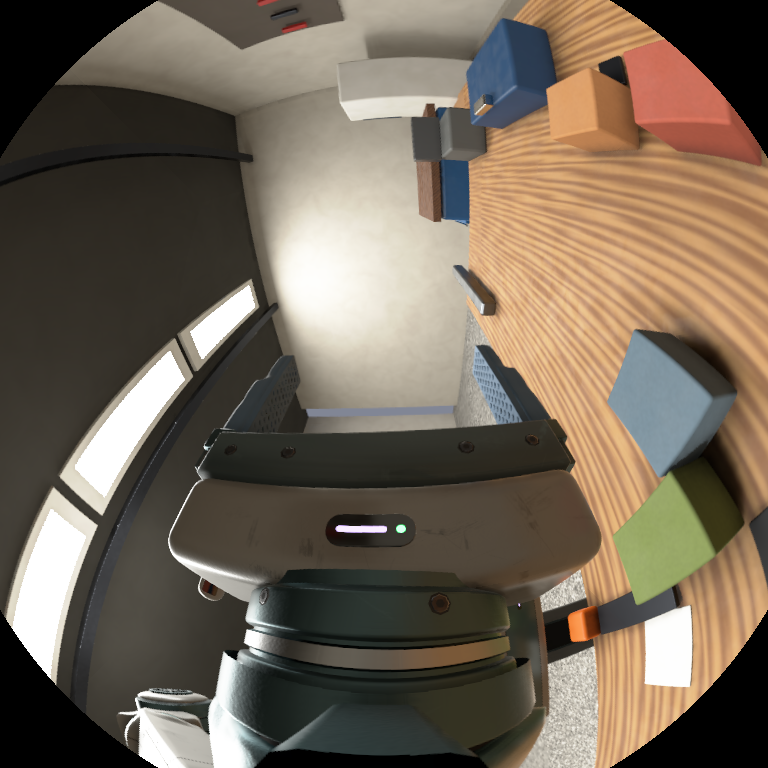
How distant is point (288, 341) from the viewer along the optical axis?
494.1 centimetres

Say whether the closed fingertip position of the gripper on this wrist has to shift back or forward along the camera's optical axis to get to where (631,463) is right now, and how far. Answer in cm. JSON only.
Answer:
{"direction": "forward", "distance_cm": 6.8}

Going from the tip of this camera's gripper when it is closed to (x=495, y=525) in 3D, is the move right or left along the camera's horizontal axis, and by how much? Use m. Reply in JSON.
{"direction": "right", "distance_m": 0.023}

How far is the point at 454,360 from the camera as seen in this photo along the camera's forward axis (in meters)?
5.064

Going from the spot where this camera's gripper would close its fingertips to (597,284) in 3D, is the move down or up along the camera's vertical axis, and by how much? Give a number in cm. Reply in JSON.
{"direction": "up", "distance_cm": 13.5}

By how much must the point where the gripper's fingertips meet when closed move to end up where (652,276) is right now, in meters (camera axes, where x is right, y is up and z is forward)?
(0.308, 0.111, 0.015)

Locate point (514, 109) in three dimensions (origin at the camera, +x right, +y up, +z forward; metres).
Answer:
(0.260, 0.547, 0.284)

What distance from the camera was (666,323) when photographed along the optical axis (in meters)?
0.171

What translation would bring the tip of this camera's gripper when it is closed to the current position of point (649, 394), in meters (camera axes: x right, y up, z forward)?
(0.235, -0.022, -0.009)

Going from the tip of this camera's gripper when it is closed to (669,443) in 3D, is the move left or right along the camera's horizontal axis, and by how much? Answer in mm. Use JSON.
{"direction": "right", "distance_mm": 234}

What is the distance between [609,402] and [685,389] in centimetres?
10.5

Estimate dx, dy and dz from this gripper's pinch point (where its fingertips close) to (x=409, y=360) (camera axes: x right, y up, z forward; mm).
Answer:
(488, 437, 4951)

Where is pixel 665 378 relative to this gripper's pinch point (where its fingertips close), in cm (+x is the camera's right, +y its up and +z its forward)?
(23.3, -0.8, -2.9)

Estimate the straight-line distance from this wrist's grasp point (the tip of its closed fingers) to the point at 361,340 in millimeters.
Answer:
4804

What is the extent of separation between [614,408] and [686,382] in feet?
0.329

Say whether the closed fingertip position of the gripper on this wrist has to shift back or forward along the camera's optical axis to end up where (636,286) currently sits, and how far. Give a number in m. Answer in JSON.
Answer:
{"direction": "forward", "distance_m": 0.047}

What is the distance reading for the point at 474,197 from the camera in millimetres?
796

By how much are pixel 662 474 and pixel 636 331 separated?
13.2 centimetres

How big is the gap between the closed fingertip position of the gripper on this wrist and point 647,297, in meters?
0.324

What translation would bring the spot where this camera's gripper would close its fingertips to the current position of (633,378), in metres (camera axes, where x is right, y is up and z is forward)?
(0.236, -0.008, 0.013)
